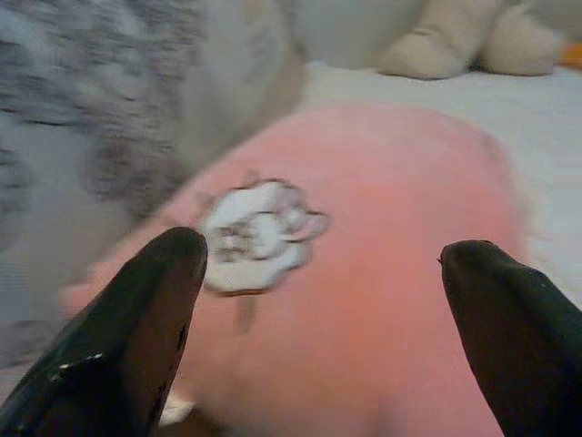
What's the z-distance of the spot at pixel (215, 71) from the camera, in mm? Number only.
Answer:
413
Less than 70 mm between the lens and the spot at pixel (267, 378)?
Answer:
no
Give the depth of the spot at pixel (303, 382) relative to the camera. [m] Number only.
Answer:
0.16
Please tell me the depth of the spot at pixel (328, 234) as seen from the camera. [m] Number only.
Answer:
0.20
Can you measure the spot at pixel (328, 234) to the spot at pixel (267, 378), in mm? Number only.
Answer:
77
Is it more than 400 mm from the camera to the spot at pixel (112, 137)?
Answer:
no
